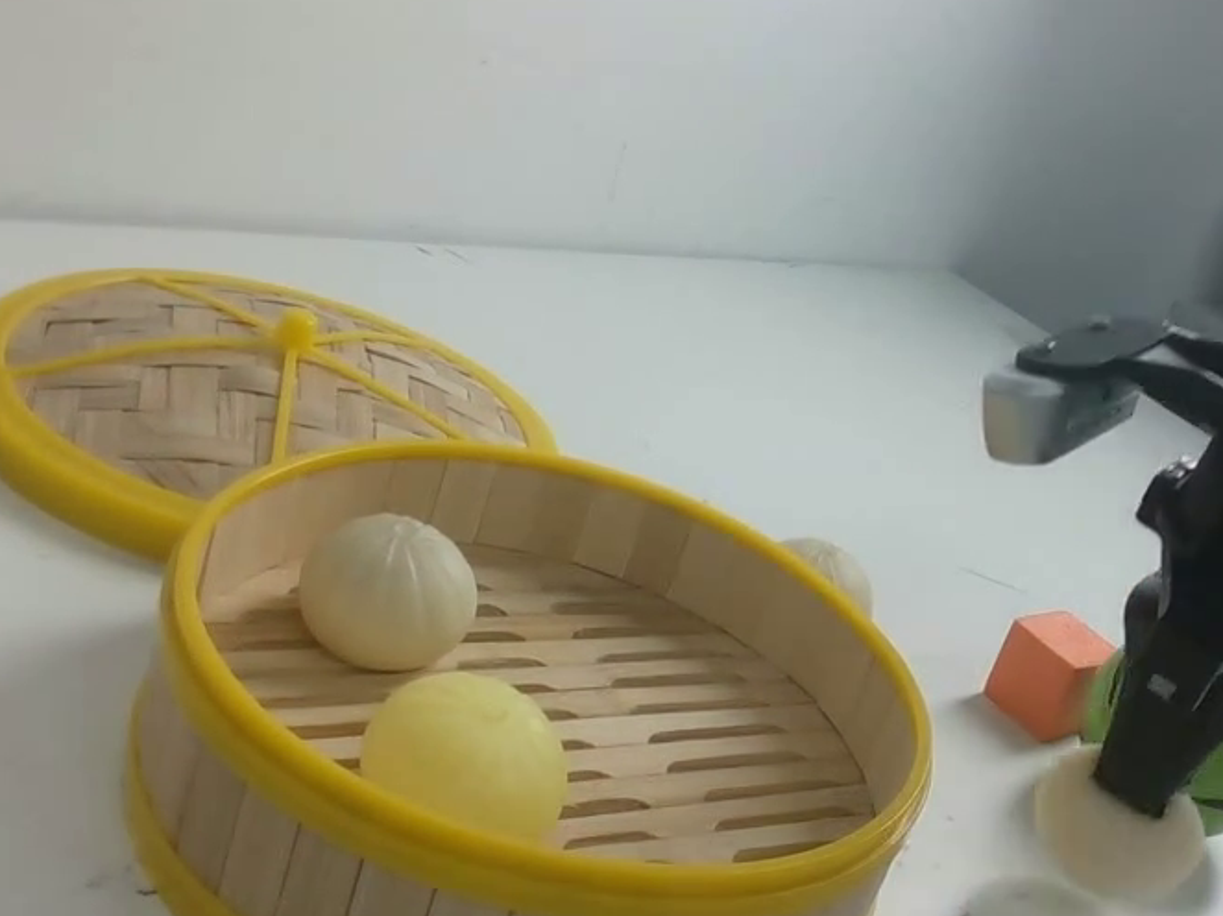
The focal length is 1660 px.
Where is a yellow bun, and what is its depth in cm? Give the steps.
Position in the image: (462, 752)
Edges: (372, 716), (565, 780)
Apparent span = sqrt((565 - 372)^2 + (780 - 716)^2) = 203 px
True span: about 5.3 cm
Distance from the camera = focal length * true span / apparent span = 1660 * 5.3 / 203 = 43.3 cm
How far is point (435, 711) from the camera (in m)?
0.429
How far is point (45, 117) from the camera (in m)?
0.751
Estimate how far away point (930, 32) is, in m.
1.072
